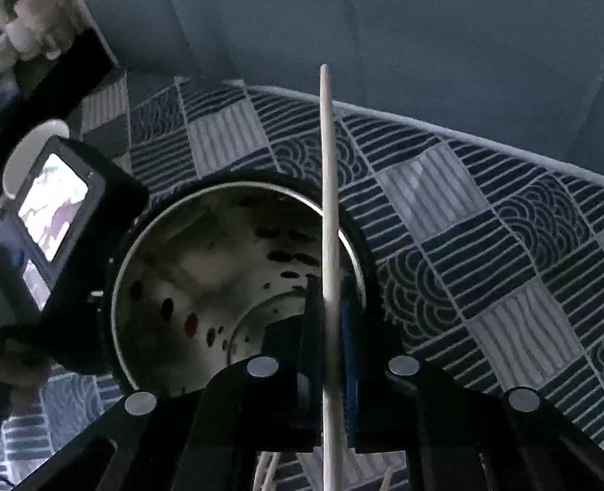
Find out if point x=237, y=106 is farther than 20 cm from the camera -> Yep
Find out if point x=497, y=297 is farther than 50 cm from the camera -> Nope
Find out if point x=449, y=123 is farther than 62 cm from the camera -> Nope
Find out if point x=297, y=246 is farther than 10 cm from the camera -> Yep
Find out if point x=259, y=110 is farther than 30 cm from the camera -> Yep
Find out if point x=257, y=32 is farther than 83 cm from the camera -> Nope
